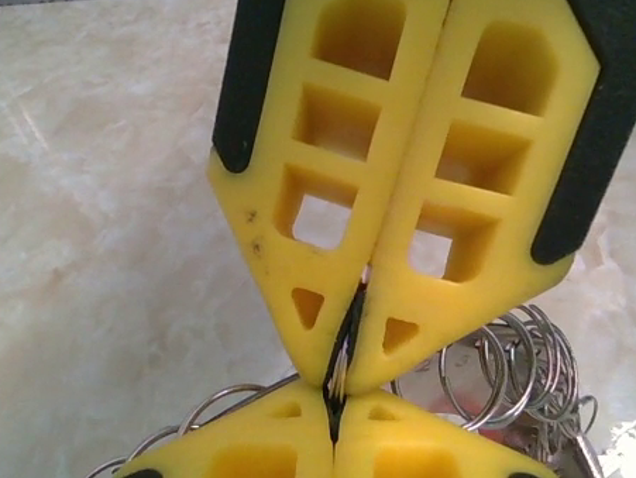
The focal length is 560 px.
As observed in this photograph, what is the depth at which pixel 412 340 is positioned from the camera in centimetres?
8.0

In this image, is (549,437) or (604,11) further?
(549,437)

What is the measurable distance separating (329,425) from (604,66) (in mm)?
59

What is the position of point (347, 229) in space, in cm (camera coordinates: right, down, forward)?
(0.4, -0.1, 7.7)

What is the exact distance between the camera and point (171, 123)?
408 millimetres

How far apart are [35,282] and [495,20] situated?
12.27 inches

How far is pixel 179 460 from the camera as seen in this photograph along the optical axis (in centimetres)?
6.9

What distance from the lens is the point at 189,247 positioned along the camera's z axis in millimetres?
318

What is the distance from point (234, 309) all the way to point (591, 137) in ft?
0.767

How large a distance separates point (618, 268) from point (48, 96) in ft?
1.437

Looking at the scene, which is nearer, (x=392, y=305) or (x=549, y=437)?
(x=392, y=305)

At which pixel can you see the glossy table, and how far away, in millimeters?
[58, 222], 348 millimeters

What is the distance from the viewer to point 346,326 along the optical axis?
0.081m

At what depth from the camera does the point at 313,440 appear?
7.3cm

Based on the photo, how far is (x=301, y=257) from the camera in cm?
7.9

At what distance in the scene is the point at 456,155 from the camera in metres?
0.080

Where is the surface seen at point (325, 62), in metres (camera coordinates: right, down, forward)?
(0.001, -0.023, 0.071)

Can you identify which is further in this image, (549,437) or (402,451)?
(549,437)
